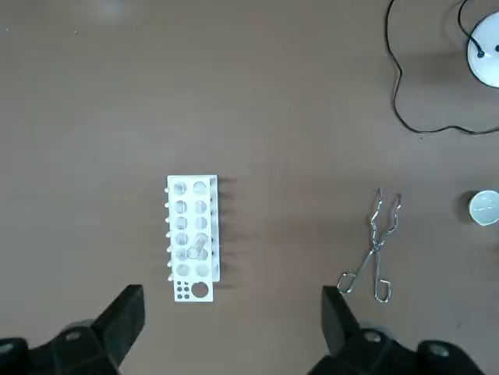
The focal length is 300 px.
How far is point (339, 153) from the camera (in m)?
0.599
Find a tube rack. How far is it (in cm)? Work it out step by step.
Position in the image: (192, 236)
Edges: (191, 175), (195, 301)
Size in pixels = √((195 − 191)² + (301 − 175)²) = 126 px
True size ≈ 22.6 cm
Distance = focal length × true size ÷ size in pixels = 300 × 22.6 ÷ 126 = 53.8 cm
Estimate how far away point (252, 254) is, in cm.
62.5
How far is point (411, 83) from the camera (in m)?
0.581
